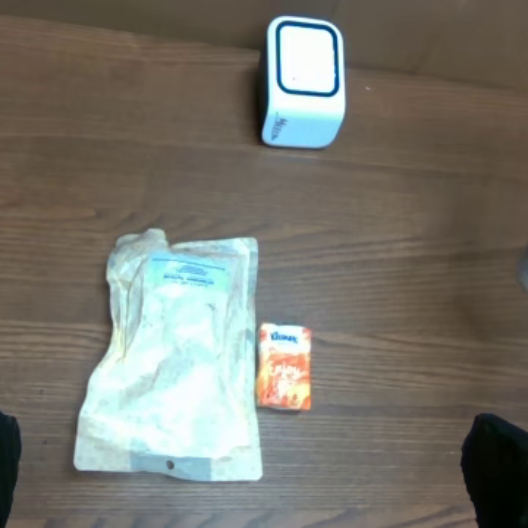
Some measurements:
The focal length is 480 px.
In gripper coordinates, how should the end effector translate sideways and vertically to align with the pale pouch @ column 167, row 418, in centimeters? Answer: Left 5.8 centimeters, down 22.1 centimeters
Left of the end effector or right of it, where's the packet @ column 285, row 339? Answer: Right
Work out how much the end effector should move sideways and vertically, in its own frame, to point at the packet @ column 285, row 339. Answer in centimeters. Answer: Right 4.5 centimeters, down 18.5 centimeters
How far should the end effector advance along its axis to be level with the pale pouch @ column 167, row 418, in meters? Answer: 0.233 meters
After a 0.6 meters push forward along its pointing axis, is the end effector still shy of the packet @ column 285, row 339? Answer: No
